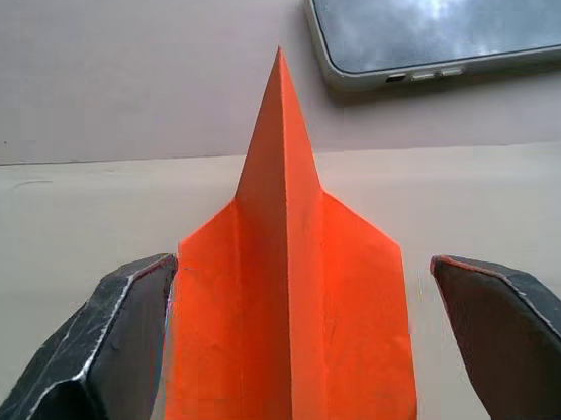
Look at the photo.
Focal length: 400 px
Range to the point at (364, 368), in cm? The camera is 13.0 centimeters from the point at (364, 368).
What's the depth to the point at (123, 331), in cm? About 6.7 centimeters.
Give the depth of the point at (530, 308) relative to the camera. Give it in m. Somewhere near 0.067 meters.
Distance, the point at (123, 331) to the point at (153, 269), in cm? Around 2.2 centimeters.
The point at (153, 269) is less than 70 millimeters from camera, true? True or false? false
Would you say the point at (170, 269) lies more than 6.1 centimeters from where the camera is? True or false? true
